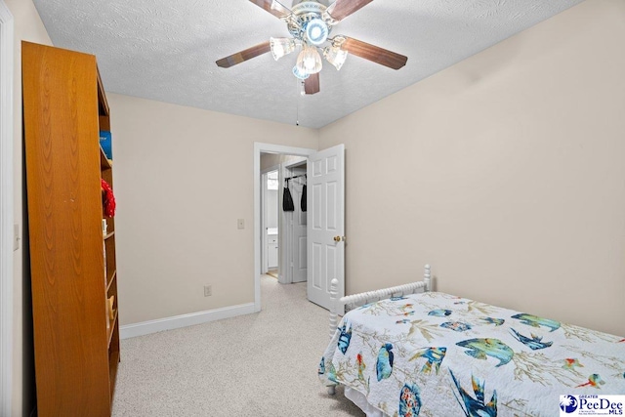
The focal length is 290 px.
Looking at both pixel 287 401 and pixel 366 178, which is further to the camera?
pixel 366 178

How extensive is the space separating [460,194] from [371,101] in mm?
1357

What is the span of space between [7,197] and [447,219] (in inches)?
104

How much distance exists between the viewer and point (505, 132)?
2008mm

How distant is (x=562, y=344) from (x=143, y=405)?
93.4 inches

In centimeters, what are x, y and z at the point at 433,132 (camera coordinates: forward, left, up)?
(250, -102, 65)

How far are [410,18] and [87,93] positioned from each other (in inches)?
72.6

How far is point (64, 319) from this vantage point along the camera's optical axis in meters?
1.47

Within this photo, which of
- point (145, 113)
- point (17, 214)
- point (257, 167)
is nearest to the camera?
point (17, 214)

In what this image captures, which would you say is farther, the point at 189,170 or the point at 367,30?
the point at 189,170

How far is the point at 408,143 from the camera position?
2.72m

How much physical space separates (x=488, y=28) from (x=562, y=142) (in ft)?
2.76

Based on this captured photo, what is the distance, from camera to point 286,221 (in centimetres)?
489

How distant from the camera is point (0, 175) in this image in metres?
1.21

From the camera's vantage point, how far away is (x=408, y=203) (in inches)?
107

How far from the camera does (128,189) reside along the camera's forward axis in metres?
2.82

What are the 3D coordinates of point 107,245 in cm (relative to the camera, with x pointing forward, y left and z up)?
(235, 164, -30)

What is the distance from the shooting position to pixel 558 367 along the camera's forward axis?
1.22m

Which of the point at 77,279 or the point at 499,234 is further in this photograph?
the point at 499,234

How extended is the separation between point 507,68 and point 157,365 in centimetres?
336

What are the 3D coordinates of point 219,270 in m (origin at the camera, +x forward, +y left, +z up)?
(3.28, 1.04, -0.68)

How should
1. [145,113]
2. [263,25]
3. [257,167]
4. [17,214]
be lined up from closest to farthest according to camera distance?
[17,214] < [263,25] < [145,113] < [257,167]

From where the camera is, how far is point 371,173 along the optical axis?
3127mm
